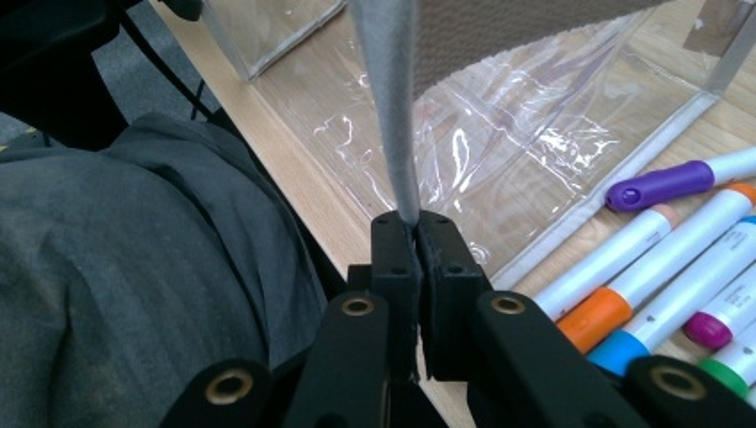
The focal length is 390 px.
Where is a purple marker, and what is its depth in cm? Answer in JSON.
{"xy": [689, 179], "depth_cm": 18.9}
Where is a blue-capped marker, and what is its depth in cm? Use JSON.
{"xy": [726, 259], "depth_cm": 17.3}
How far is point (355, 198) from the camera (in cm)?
23.6
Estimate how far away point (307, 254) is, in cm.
24.8
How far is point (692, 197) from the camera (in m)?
0.197
